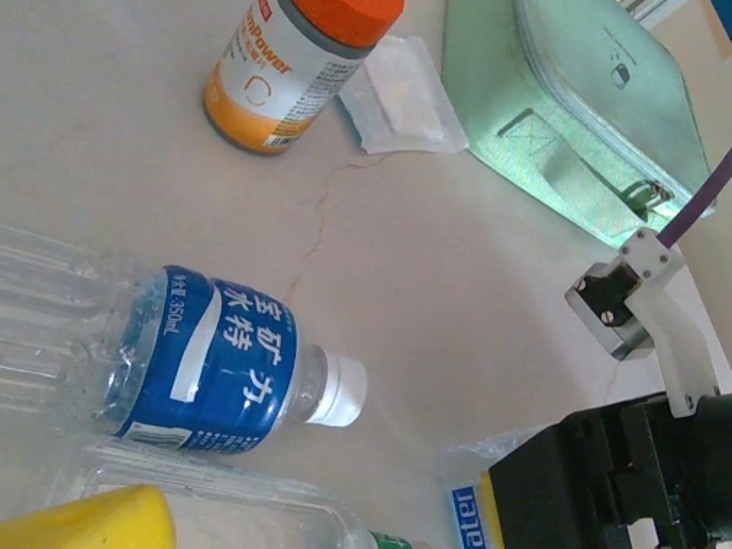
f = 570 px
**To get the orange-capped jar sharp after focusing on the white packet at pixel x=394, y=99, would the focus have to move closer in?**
yes

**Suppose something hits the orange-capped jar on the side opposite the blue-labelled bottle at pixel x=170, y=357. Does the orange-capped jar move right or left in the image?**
left

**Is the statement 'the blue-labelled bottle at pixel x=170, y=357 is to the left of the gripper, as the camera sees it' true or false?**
true

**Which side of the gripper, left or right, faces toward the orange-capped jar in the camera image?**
left

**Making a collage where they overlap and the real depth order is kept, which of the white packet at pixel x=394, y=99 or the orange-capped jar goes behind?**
the white packet

